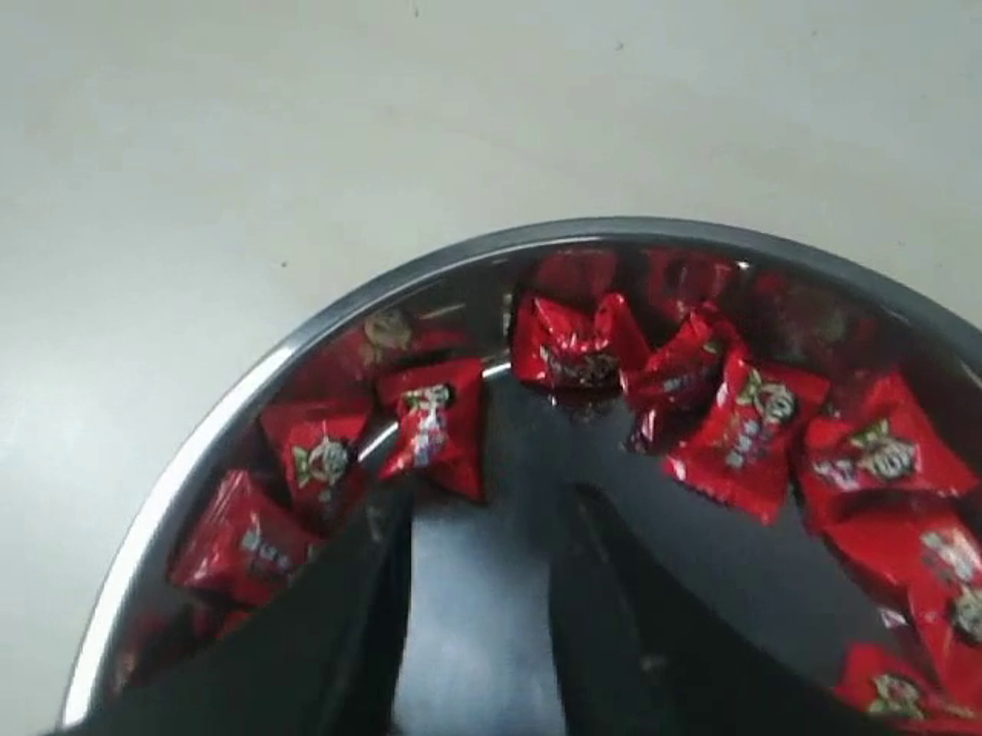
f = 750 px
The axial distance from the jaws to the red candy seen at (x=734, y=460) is 67 mm.
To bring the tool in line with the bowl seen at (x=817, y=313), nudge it right.
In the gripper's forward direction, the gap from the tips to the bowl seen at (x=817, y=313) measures 80 mm.
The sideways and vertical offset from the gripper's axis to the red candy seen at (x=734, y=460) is 63 mm right and 25 mm down.
